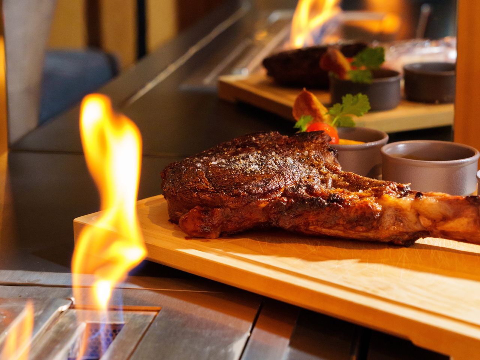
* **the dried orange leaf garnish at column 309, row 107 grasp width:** 3.7 cm
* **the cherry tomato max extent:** 2.8 cm
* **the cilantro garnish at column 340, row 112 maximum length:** 7.9 cm
